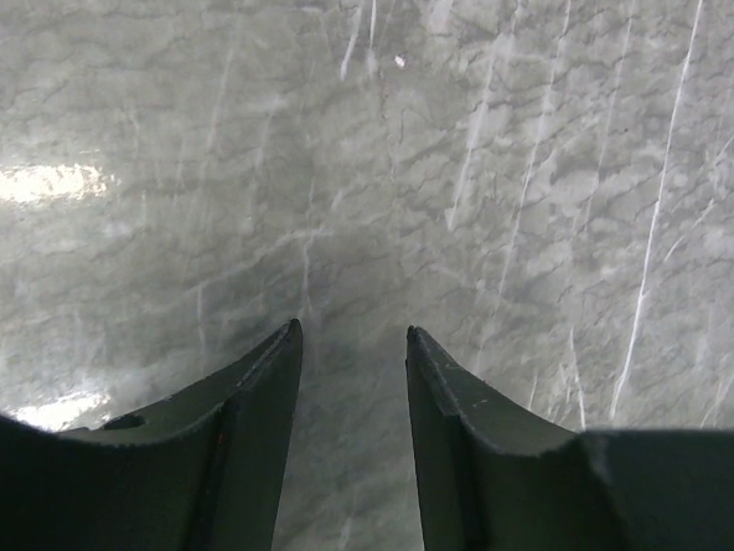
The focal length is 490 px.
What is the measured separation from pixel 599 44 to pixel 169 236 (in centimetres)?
18.7

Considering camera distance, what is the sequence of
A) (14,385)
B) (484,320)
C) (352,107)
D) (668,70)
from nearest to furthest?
1. (14,385)
2. (352,107)
3. (484,320)
4. (668,70)

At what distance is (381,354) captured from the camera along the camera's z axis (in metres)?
0.166

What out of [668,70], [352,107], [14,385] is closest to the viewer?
[14,385]

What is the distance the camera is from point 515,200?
0.611 feet

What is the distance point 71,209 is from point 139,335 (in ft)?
0.125

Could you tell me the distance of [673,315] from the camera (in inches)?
8.96

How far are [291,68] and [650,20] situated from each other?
0.169m

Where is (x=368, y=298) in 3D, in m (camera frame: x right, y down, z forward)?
(0.001, 0.008, 0.163)

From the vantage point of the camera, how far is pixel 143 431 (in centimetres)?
6.9

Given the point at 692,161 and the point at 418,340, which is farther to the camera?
the point at 692,161

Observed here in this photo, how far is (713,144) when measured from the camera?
0.234 m

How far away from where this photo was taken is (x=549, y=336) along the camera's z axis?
0.645 ft

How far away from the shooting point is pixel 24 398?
0.125 m

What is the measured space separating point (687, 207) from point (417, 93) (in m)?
0.151

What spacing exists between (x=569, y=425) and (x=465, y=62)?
15.2 cm

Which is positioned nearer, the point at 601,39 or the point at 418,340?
the point at 418,340

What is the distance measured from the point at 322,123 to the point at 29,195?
8.4 centimetres

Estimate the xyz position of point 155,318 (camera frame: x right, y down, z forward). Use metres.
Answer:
(-0.060, 0.012, 0.137)

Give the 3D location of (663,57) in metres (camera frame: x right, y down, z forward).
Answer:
(0.135, -0.099, 0.217)

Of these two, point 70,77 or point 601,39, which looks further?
point 601,39

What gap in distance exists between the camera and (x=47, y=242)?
0.413 feet

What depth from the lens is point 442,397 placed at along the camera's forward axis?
0.089 metres
